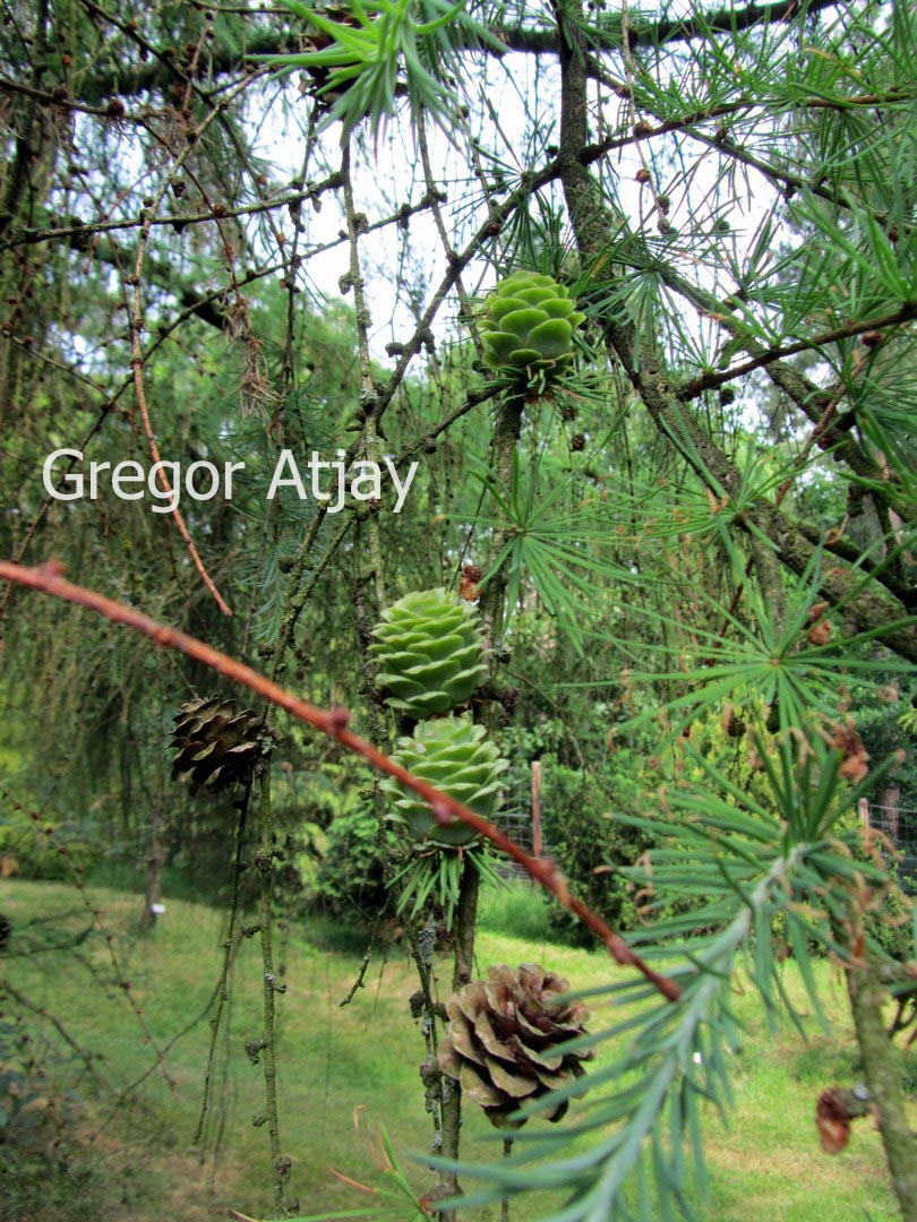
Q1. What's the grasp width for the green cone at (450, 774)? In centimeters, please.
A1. Around 2.5 cm across.

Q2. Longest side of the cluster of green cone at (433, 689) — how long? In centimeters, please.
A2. I'd put the cluster of green cone at (433, 689) at 4.9 cm.

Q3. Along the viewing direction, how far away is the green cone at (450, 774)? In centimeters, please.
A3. Maybe 21.9 cm.

